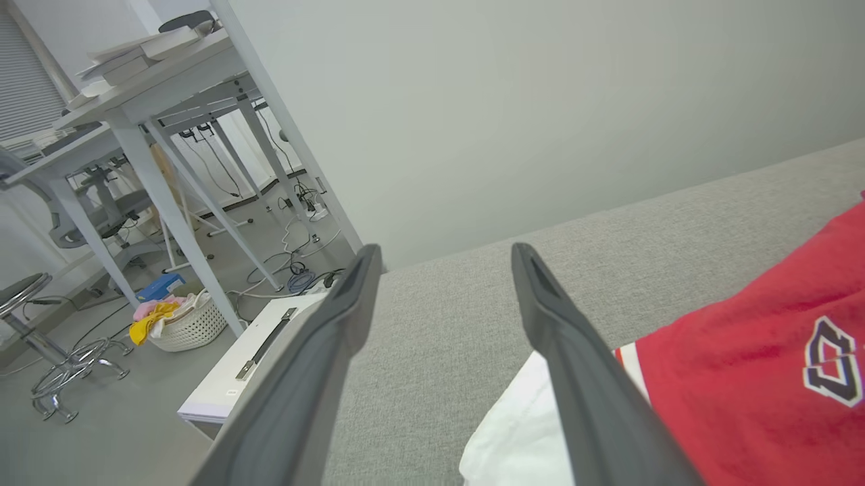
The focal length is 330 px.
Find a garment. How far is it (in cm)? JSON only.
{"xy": [746, 372], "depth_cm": 17.9}
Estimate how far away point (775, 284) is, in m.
0.197
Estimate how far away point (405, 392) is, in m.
0.267
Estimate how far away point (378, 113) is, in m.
0.561
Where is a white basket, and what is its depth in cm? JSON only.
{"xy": [199, 326], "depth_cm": 112.4}
